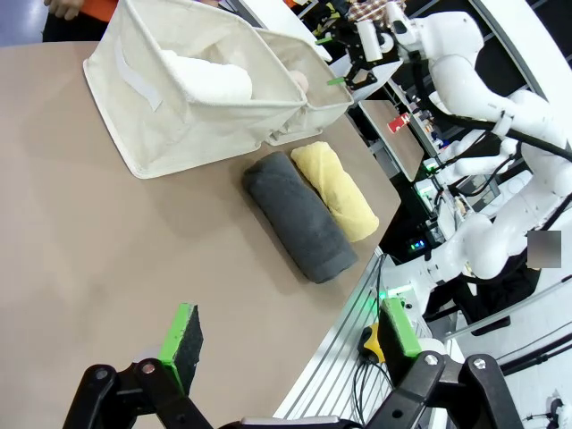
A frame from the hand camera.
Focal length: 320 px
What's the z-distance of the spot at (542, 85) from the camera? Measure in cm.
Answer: 276.8 cm.
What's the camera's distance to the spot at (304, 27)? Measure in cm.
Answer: 152.4 cm.
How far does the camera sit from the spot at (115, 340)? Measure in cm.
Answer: 26.2 cm.
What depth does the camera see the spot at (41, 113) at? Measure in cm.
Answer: 29.5 cm.
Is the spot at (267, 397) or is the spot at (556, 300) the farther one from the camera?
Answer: The spot at (556, 300).
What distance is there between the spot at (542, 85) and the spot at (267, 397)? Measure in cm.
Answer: 434.0 cm.
